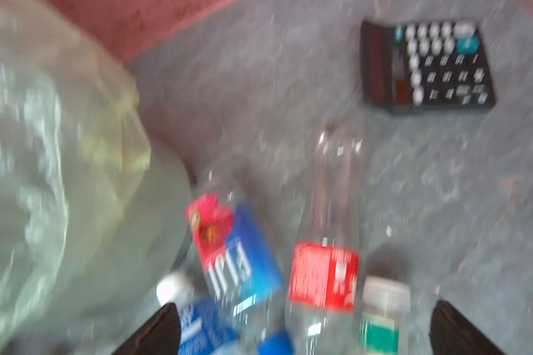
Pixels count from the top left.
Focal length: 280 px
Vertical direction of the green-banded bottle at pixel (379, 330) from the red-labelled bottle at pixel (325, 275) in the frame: down
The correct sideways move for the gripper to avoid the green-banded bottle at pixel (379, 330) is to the left.
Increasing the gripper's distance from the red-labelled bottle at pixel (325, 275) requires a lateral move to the left.
